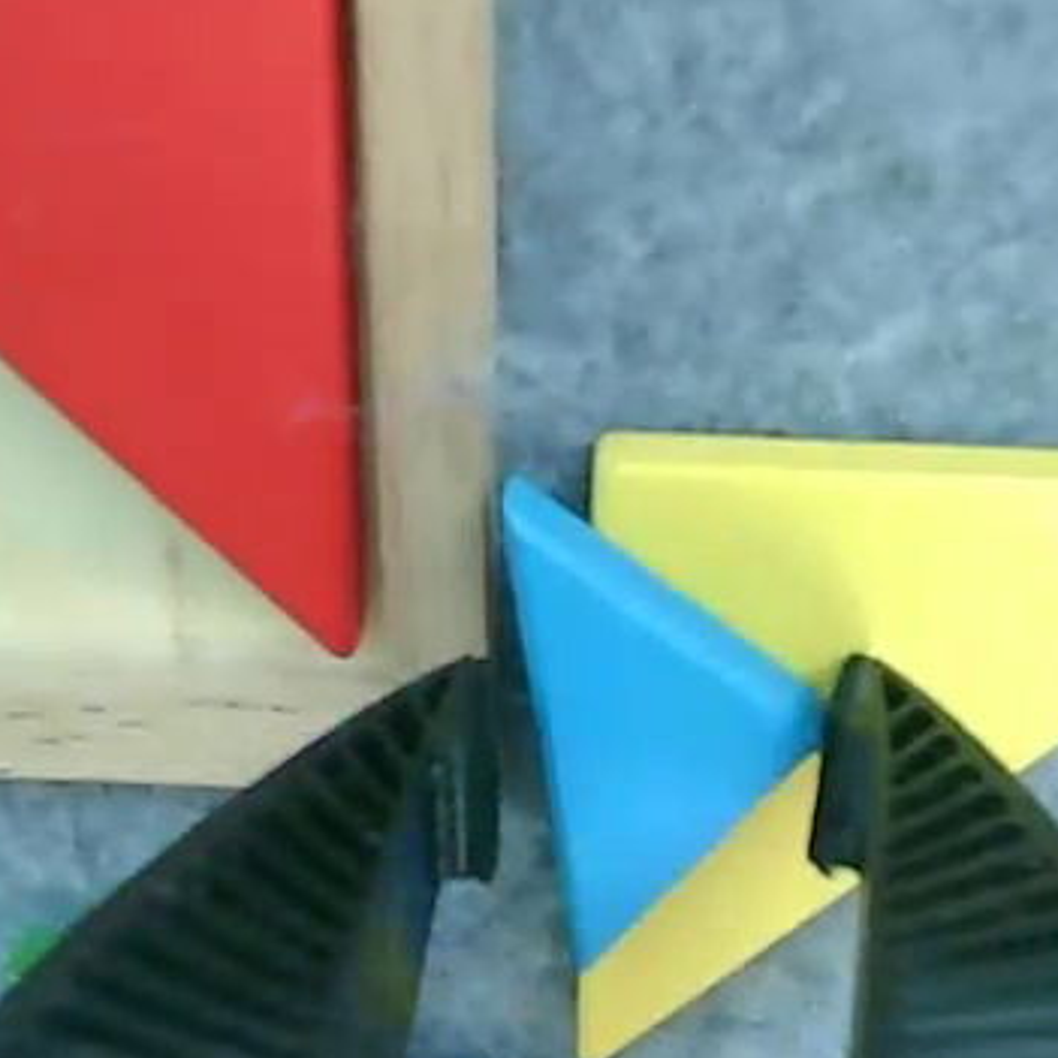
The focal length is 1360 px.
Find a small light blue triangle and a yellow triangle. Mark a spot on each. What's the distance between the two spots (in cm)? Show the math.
Small light blue triangle: pixel (643, 703), depth ≈ 11.7 cm
Yellow triangle: pixel (1005, 553), depth ≈ 11.4 cm
Gap across the image ≈ 3.3 cm
Depth gap = 11.7 - 11.4 = 0.3 cm
Distance = sqrt(gap across the image^2 + depth gap^2) = sqrt(3.3^2 + 0.3^2) = 3.3 cm
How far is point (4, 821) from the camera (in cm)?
14.2
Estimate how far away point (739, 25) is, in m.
0.110
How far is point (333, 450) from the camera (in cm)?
11.7
